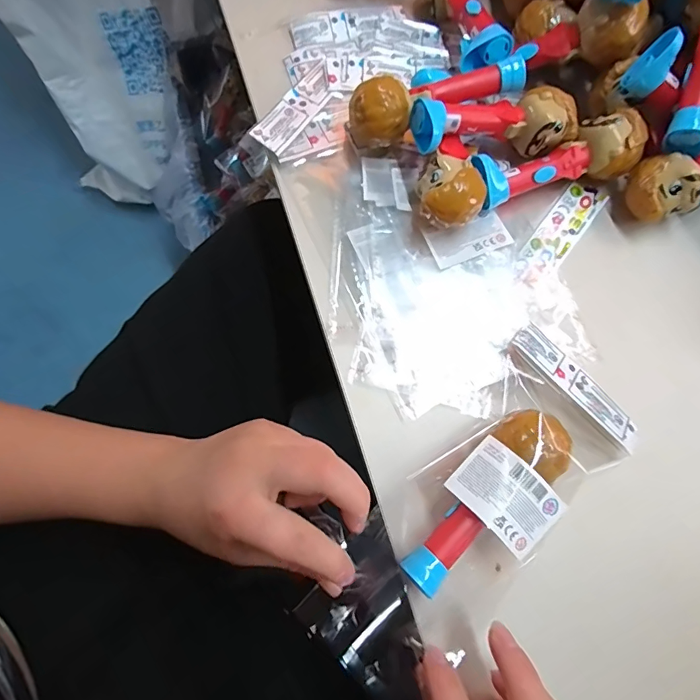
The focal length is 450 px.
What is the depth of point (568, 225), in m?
0.328
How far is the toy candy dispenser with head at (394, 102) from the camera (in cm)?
32.6
